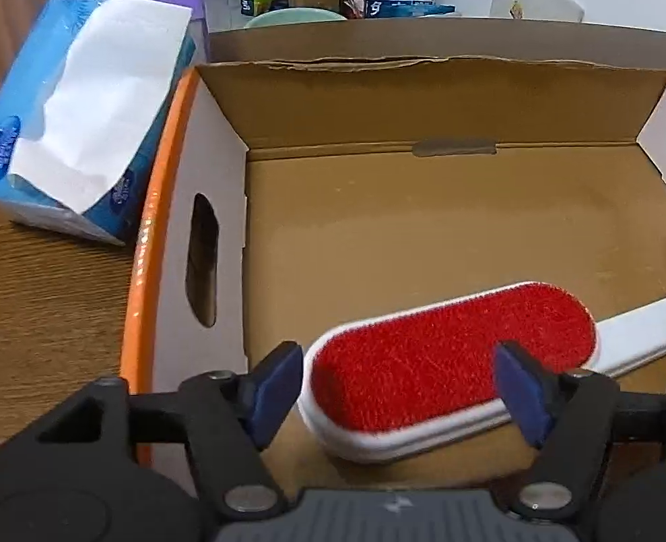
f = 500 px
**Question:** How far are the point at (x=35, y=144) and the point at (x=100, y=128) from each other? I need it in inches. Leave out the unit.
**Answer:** 1.4

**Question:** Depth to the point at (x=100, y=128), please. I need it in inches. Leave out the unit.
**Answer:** 8.9

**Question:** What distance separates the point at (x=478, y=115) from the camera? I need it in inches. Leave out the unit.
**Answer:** 11.7

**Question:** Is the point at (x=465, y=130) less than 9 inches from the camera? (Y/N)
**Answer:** N

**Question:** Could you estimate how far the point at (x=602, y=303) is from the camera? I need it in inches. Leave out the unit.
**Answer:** 9.4

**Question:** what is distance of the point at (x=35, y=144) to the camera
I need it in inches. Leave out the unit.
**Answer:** 8.5

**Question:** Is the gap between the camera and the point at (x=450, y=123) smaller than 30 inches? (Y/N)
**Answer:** Y

